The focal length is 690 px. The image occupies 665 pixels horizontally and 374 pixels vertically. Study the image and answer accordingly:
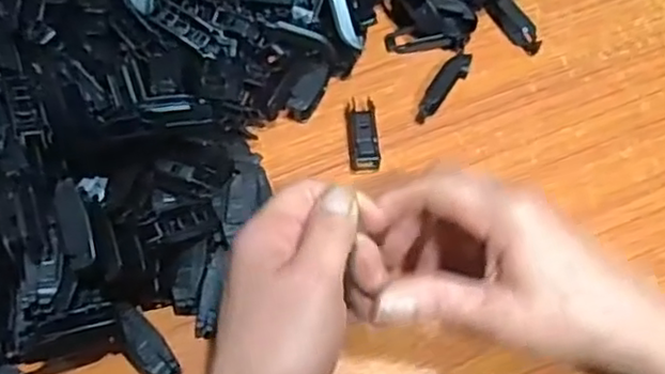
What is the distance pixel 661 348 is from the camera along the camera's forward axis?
11.48 inches

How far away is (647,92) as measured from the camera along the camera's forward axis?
45.1cm

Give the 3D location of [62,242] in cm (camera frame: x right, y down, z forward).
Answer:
(-13.6, 2.8, 34.8)

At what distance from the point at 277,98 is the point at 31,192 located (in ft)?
0.504

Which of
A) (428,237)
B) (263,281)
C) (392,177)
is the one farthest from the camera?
(392,177)

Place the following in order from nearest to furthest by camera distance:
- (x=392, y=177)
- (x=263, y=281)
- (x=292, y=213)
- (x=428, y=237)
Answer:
1. (x=263, y=281)
2. (x=292, y=213)
3. (x=428, y=237)
4. (x=392, y=177)

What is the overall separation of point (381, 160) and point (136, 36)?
162 mm

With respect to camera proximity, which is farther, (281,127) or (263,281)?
(281,127)

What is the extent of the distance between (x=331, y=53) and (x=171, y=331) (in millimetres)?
195

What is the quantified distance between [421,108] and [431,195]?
111 millimetres

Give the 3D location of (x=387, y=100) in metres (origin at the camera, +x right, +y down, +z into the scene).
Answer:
(0.036, -0.056, 0.445)

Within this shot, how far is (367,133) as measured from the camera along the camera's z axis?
42.3 centimetres

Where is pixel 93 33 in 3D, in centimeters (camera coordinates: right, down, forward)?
(-13.5, -8.7, 39.0)

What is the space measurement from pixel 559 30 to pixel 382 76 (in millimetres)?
130

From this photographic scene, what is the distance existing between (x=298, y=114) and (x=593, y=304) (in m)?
0.213

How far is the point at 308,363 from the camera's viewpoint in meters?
0.284

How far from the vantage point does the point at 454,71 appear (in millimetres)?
445

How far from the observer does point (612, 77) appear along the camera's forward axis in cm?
45.8

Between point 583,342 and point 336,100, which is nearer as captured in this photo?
point 583,342

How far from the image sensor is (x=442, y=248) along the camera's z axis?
37.2cm

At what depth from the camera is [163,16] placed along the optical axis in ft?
1.351

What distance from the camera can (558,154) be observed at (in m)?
0.431

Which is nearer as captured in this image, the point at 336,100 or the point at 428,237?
the point at 428,237
